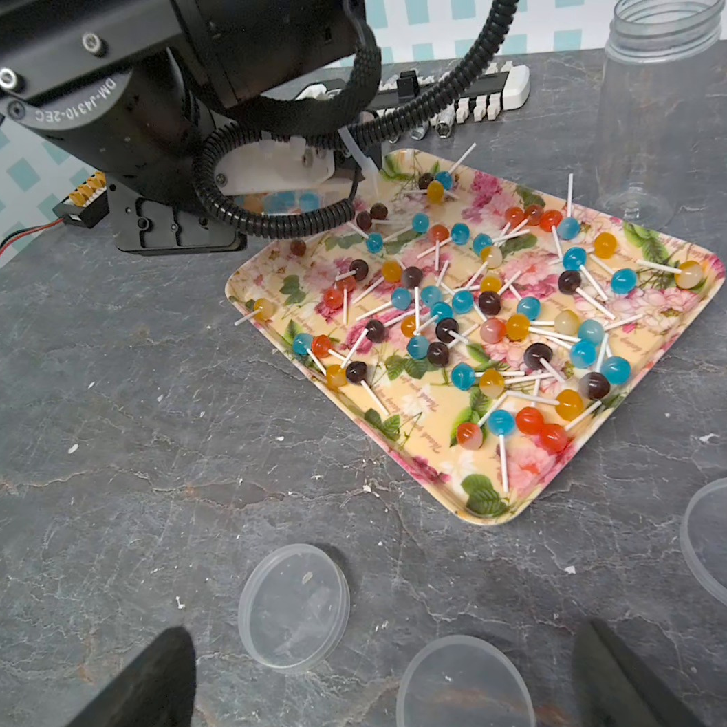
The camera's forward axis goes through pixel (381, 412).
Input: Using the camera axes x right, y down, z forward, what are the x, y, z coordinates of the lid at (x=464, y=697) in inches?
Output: (1.5, 4.7, 7.7)
